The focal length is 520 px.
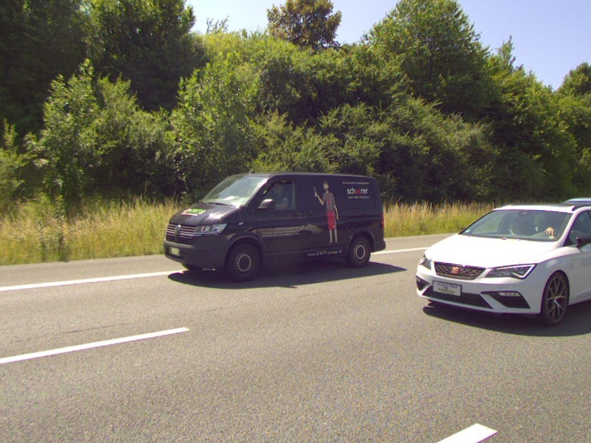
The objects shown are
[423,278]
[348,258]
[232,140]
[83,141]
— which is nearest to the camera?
[423,278]

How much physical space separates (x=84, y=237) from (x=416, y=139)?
56.7 ft

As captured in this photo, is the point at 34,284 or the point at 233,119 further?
the point at 233,119

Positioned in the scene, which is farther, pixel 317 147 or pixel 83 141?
pixel 317 147

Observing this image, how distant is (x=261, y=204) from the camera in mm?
9260

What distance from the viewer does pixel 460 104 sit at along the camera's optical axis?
34264mm

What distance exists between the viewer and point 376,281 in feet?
30.4

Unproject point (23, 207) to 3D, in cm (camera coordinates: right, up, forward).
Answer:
(-802, 40, 1524)

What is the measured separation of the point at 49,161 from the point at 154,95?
8.07m

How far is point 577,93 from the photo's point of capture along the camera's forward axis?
55.0 metres

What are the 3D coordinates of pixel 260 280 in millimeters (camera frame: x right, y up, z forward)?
(-624, -998, 9280)

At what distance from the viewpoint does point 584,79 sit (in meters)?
54.3

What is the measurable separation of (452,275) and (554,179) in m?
36.0

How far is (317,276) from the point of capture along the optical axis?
31.7 feet

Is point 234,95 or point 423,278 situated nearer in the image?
point 423,278

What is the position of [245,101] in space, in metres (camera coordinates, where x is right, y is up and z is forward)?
(-2.29, 5.29, 23.65)

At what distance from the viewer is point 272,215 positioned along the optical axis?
943 cm

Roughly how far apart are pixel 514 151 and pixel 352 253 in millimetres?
26630

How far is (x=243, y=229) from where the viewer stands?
901 centimetres

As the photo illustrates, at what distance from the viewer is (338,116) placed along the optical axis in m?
26.5

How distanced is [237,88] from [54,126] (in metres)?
6.48

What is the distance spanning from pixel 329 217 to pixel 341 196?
0.58m

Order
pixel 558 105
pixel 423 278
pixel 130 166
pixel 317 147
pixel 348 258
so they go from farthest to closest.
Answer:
1. pixel 558 105
2. pixel 317 147
3. pixel 130 166
4. pixel 348 258
5. pixel 423 278
